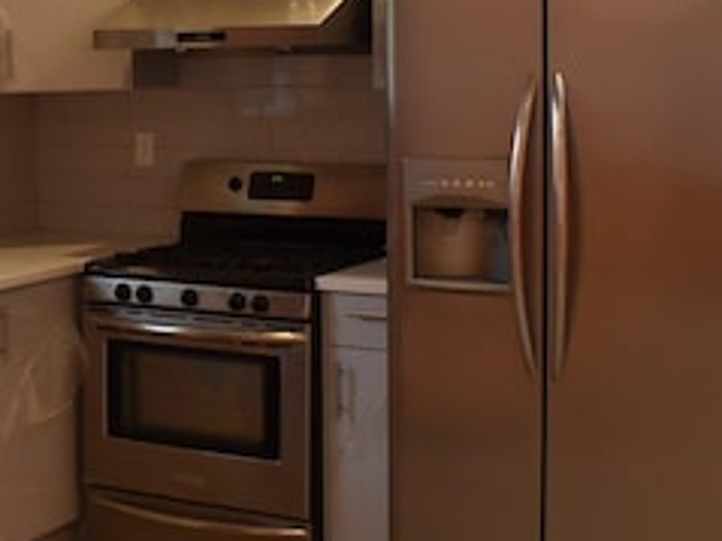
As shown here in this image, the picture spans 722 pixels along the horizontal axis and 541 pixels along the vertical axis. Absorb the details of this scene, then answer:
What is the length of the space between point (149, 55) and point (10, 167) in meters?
0.67

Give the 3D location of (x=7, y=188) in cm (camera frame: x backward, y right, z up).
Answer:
(-508, -120, 27)

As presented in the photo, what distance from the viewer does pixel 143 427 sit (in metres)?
4.40

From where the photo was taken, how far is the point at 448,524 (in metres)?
3.78

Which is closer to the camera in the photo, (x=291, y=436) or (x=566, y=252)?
(x=566, y=252)

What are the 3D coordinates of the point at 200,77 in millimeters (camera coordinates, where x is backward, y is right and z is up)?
(-4907, -515, 625)

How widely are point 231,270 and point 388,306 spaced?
1.99 ft

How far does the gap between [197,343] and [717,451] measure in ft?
4.72

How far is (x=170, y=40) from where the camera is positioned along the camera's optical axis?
4.32m

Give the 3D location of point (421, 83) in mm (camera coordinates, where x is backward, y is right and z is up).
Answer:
(-3612, 139, 439)

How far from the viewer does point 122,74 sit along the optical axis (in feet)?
15.4

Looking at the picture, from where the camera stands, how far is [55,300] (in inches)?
172

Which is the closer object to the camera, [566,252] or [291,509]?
[566,252]

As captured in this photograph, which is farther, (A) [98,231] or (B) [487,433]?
(A) [98,231]

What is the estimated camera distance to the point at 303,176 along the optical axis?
4756 millimetres

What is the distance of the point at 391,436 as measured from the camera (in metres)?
3.81

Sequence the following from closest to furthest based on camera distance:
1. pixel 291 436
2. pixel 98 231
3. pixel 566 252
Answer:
1. pixel 566 252
2. pixel 291 436
3. pixel 98 231

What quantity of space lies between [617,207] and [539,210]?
0.56ft

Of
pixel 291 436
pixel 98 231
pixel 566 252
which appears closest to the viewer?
pixel 566 252

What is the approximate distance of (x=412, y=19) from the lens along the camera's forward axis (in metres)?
3.60

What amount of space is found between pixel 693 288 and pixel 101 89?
6.58 ft

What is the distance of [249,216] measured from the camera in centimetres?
484

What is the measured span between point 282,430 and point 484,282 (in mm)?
831
